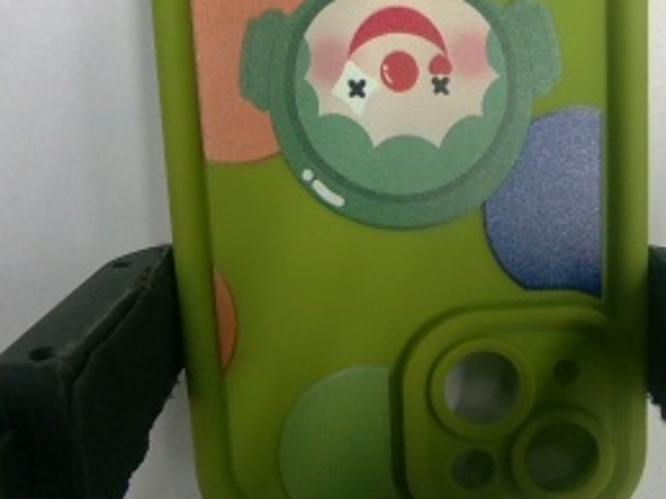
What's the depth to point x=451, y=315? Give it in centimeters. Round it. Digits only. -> 8
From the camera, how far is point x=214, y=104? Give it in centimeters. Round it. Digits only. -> 9
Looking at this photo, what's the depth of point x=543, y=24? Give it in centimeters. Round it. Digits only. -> 8
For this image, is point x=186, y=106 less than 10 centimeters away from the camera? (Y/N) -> Y
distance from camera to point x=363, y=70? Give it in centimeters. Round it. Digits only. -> 8
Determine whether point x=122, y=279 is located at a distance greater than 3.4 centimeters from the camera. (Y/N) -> Y
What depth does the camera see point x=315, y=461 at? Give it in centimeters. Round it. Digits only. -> 9
